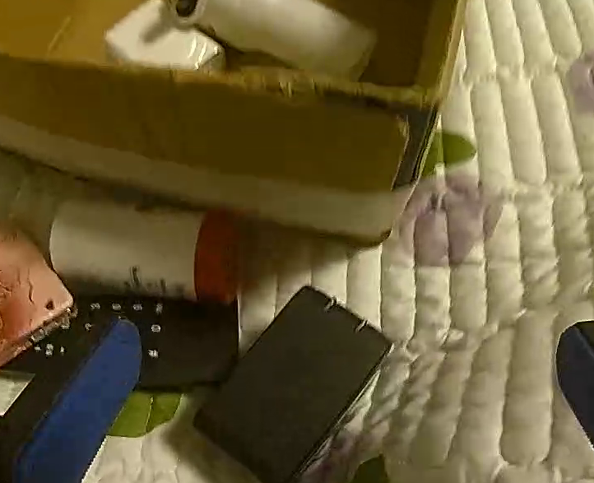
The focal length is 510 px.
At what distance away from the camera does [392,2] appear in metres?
0.25

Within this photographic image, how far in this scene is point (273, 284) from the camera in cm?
21.4

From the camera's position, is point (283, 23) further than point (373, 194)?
Yes

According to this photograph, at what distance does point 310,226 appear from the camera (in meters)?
0.20

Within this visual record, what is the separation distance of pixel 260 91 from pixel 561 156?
0.481ft

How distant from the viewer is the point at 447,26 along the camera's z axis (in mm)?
128

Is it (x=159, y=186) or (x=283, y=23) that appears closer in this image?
(x=159, y=186)

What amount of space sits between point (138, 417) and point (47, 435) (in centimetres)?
12.5

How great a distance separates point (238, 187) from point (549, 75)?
0.512 ft

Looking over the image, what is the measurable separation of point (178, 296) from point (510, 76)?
0.592 feet

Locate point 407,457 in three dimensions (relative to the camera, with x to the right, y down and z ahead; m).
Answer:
(0.033, 0.069, 0.149)

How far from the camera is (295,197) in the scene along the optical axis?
17.1 centimetres

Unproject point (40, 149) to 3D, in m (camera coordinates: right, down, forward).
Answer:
(-0.109, -0.035, 0.193)

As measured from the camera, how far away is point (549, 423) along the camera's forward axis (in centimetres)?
12.5

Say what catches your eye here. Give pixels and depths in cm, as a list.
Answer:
- black remote (155, 337): 19.2 cm
- red cap (215, 258): 18.7 cm
- white charger (161, 45): 22.8 cm
- cardboard box (155, 108): 13.6 cm
- black box (293, 387): 16.2 cm

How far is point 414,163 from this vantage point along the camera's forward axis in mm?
143

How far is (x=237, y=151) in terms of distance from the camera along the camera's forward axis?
149 millimetres

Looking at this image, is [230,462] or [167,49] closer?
[230,462]
